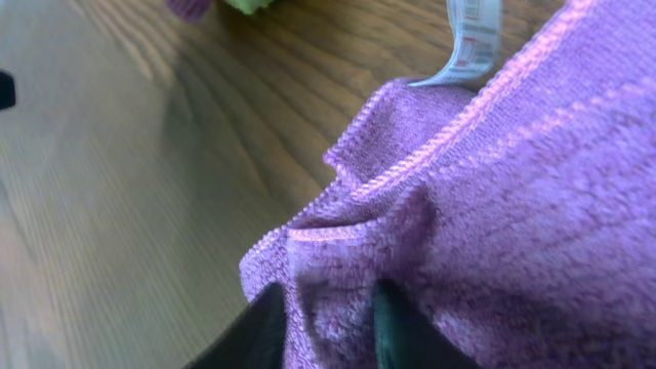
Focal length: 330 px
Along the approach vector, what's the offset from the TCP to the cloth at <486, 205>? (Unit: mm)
15

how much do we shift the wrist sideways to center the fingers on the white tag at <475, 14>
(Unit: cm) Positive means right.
+5.1

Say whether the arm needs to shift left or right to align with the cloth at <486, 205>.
right

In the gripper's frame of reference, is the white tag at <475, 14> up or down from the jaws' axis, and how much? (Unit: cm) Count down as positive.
-7.7

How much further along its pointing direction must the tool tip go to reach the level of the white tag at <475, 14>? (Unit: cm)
5.5

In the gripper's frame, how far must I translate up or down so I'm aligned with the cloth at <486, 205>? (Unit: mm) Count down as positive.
-24

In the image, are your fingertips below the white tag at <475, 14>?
yes

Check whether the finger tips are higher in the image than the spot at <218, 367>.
yes

